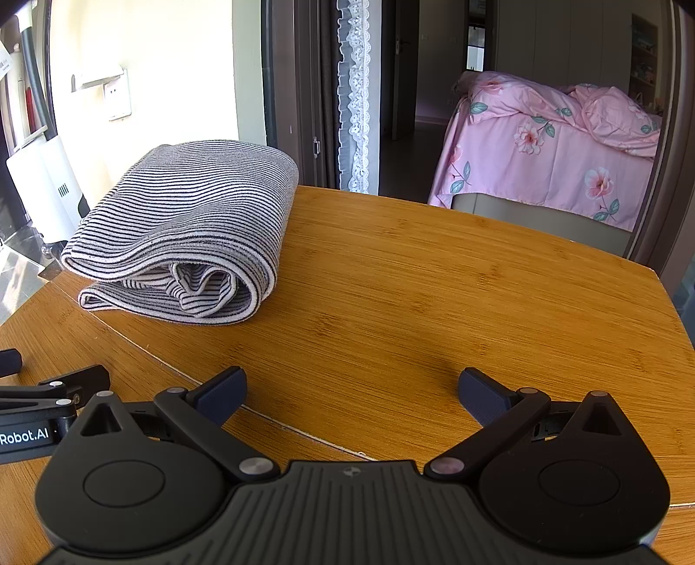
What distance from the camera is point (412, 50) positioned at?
8.021 feet

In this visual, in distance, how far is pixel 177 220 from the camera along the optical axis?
0.188 meters

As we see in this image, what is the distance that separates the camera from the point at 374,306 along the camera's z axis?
7.90 inches

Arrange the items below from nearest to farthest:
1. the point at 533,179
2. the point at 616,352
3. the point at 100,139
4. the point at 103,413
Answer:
the point at 103,413 < the point at 616,352 < the point at 100,139 < the point at 533,179

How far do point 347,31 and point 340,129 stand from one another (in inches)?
9.92

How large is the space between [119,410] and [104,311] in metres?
0.179

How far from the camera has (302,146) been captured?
1.837 ft

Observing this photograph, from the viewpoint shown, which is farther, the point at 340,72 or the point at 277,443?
the point at 340,72

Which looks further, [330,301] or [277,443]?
[330,301]

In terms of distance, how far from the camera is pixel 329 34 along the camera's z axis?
0.533m

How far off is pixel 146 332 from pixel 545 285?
288 mm

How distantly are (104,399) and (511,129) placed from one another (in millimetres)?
1126

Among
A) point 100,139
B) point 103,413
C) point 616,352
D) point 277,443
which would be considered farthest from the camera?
point 100,139

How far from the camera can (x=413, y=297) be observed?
20.8 cm

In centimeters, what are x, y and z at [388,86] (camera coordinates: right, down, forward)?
(31.9, -187.2, 242.5)

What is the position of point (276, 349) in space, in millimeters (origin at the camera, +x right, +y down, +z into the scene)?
(-41, 28, 174)

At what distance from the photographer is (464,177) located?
1.007m

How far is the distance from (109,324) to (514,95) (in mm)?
1108

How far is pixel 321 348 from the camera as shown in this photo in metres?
0.174

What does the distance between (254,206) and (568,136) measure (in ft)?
3.509

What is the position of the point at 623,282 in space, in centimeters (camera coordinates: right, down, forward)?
(25.7, -1.5, 22.9)

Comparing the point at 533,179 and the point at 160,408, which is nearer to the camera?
the point at 160,408

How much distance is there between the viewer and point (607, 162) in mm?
769
